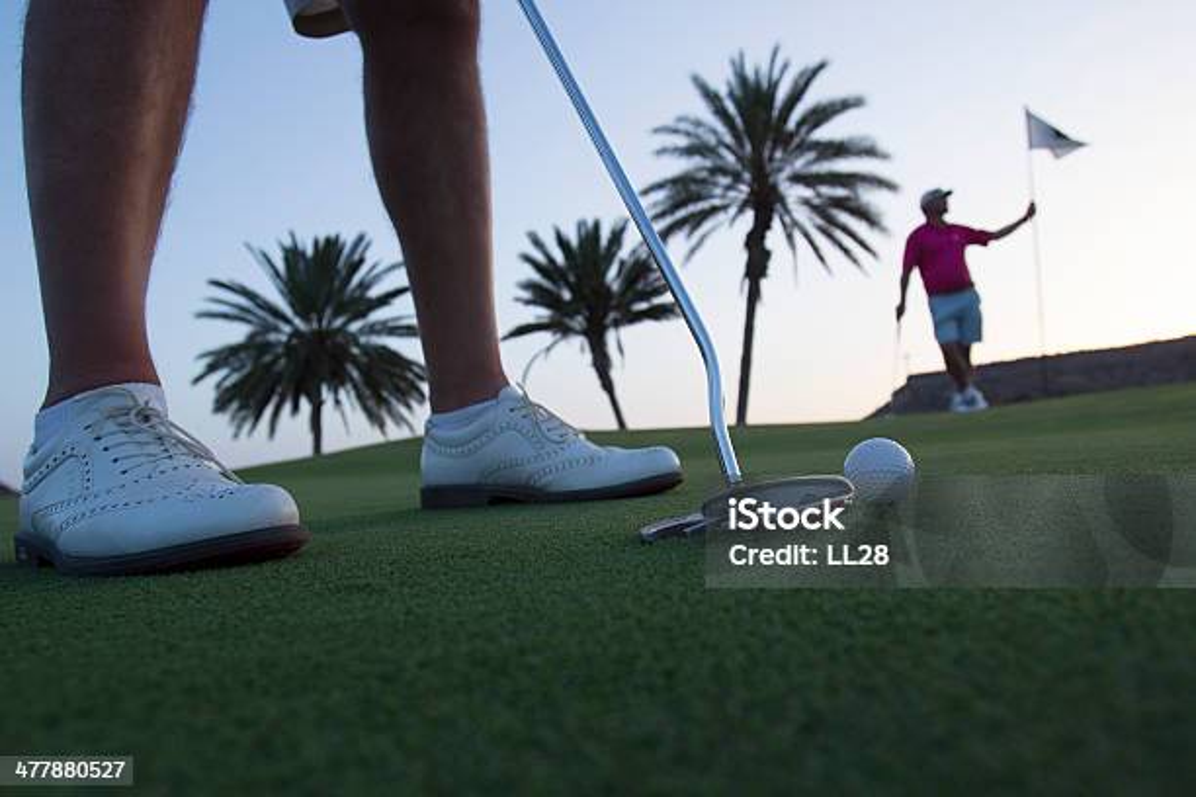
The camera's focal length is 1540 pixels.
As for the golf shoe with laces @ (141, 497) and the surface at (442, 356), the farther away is the surface at (442, 356).
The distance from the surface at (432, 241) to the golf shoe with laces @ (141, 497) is 0.6 metres.
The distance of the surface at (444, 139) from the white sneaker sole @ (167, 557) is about 0.7 metres.
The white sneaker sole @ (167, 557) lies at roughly 1.2 metres from the camera.
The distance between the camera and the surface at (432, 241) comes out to 1.7 metres.
